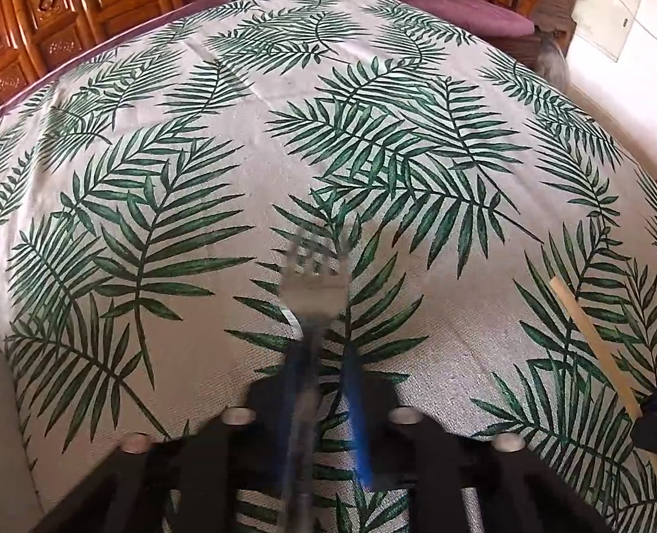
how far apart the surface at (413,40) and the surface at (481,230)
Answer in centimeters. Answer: 25.6
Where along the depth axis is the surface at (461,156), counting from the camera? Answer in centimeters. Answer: 19.1
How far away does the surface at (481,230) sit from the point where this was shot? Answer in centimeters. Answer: 16.2
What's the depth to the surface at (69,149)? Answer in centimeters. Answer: 20.7
